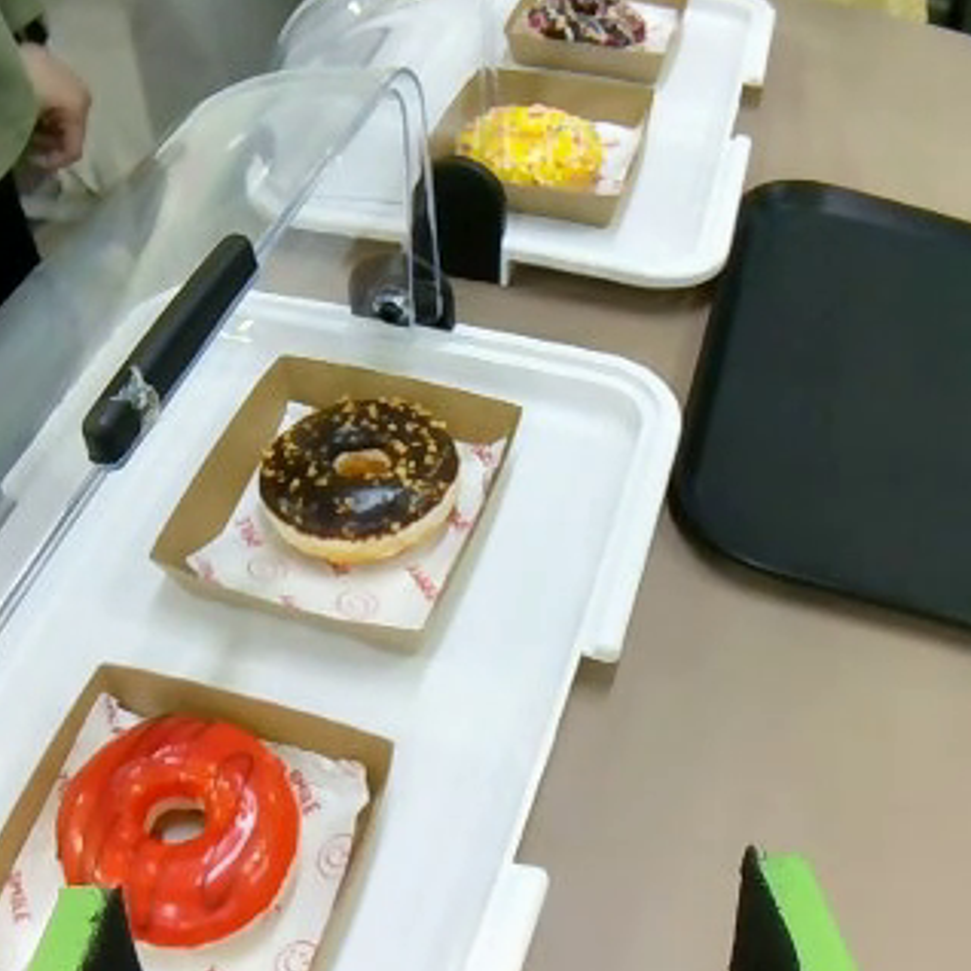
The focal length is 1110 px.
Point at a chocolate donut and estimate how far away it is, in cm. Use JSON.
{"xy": [361, 477], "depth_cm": 51.3}
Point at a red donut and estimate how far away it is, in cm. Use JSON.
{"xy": [200, 890], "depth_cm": 37.8}
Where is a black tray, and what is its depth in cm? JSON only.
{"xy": [911, 438], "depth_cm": 54.1}
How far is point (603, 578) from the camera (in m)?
0.471
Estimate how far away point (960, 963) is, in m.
0.368
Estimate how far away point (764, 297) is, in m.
0.619
